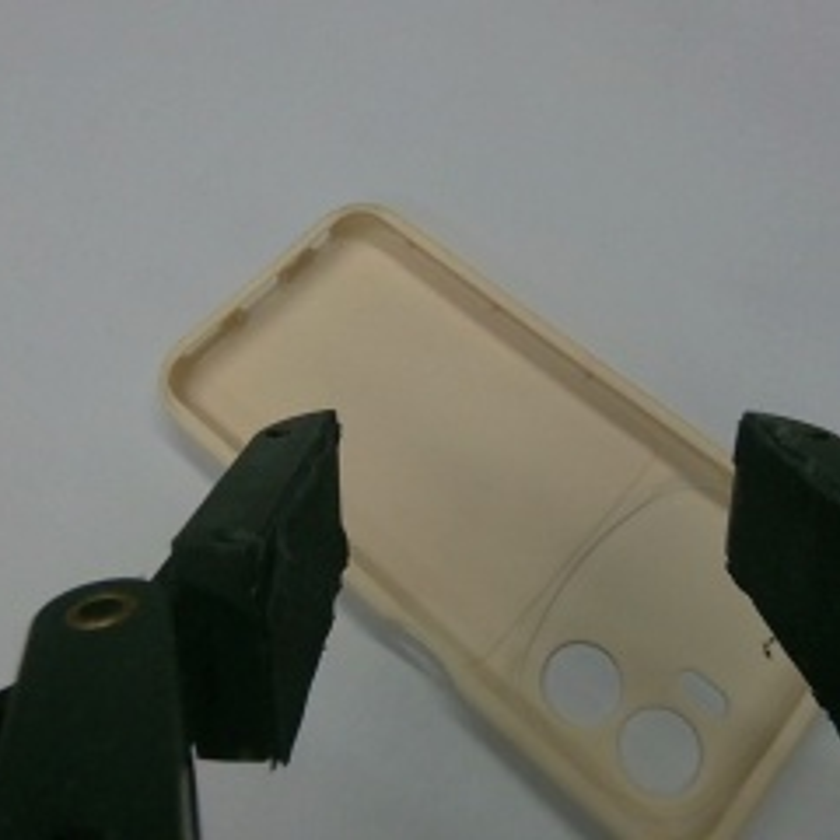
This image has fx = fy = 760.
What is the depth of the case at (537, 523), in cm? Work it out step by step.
Actual size: about 17.1 cm
Edges: (270, 266), (781, 759)
Size in pixels = sqrt((781 - 270)^2 + (759 - 266)^2) = 710 px
Distance from the camera = focal length * actual size / size in pixels = 760 * 17.1 / 710 = 18.3 cm
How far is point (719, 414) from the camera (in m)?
0.191
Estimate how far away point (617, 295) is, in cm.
20.6
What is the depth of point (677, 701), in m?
0.163
